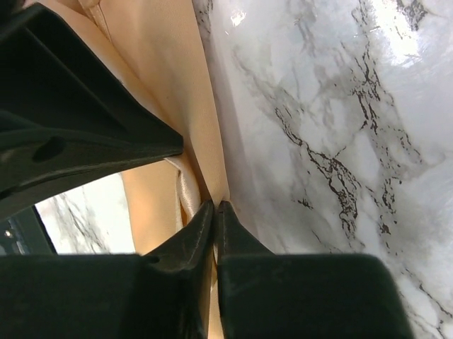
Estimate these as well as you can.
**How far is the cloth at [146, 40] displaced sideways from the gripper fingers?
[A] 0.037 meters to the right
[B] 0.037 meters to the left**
[B]

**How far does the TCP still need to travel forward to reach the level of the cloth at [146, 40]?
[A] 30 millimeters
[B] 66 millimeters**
[B]

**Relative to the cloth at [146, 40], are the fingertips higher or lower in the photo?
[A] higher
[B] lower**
[B]

